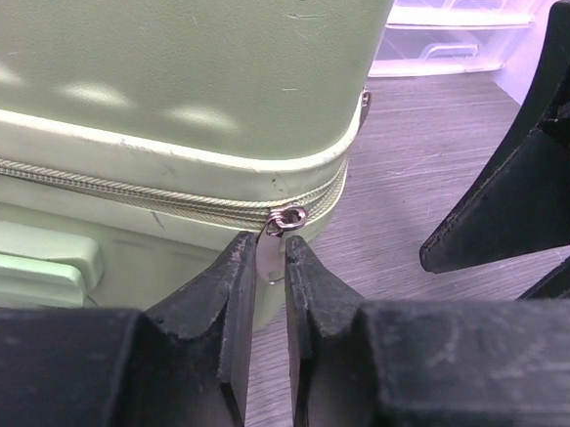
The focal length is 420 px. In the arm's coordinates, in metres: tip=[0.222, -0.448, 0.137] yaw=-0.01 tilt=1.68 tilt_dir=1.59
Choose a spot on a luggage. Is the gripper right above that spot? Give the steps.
Luggage: at (113, 104)
Going straight down, the gripper lands at: (269, 245)
Offset right in the picture ≈ -0.054 m
Offset up in the picture ≈ 0.007 m
Picture right, in the arm's axes = (cos(yaw), sin(yaw)) = (cos(-0.01), sin(-0.01)) = (1.000, -0.010)
Picture up, in the arm's axes = (-sin(yaw), cos(yaw)) = (0.010, 1.000)
Move = offset right × picture right + offset up × picture up = -0.054 × (1.000, -0.010) + 0.007 × (0.010, 1.000) = (-0.054, 0.008) m
New position = tip + move = (0.222, -0.448) + (-0.054, 0.008) = (0.168, -0.440) m
Distance to move = √((-0.054)² + 0.008²) = 0.055 m
Lined up (within 0.02 m)? 0.055 ≥ 0.02, so no
